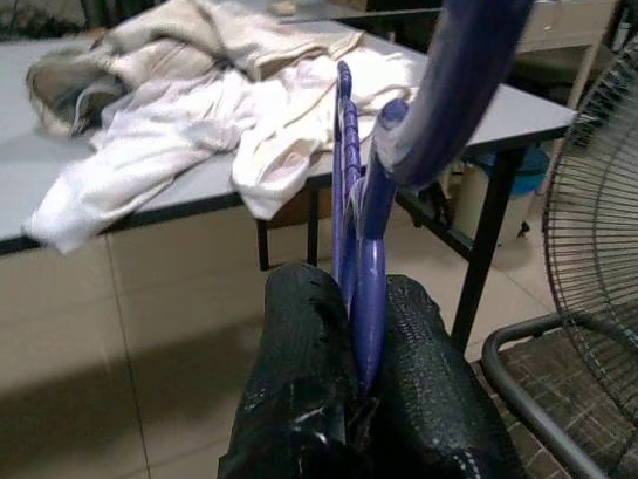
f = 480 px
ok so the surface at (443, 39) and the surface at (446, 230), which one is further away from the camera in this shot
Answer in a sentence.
Between the surface at (443, 39) and the surface at (446, 230), the one lying at greater depth is the surface at (446, 230).
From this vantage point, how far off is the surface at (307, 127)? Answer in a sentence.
Relative to the camera, the surface at (307, 127) sits at a depth of 45.2 cm.
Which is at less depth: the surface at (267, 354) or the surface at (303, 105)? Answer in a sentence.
Between the surface at (267, 354) and the surface at (303, 105), the one closer to the camera is the surface at (267, 354).
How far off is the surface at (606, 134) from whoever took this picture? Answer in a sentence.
The surface at (606, 134) appears at a camera distance of 48.1 cm.
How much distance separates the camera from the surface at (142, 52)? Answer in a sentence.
The surface at (142, 52) has a depth from the camera of 48.5 cm.
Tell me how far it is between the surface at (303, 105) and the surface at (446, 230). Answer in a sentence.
From the surface at (303, 105) to the surface at (446, 230) it is 40.1 cm.
